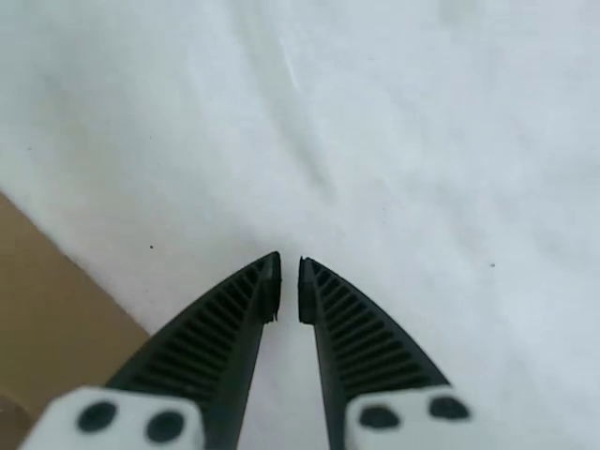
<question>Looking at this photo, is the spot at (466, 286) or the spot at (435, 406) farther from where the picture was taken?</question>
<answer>spot at (466, 286)</answer>
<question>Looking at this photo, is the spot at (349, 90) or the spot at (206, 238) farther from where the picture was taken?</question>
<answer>spot at (206, 238)</answer>
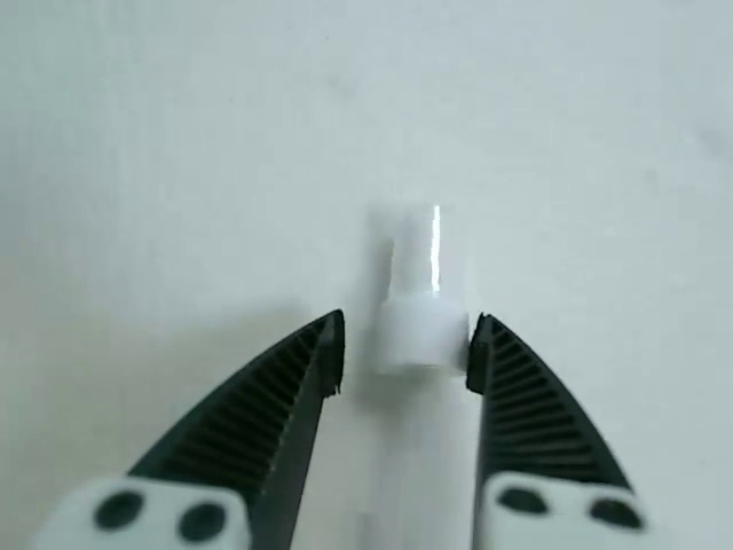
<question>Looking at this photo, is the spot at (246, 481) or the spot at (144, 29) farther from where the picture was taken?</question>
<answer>spot at (144, 29)</answer>
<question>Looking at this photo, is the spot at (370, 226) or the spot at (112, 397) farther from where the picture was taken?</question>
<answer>spot at (370, 226)</answer>
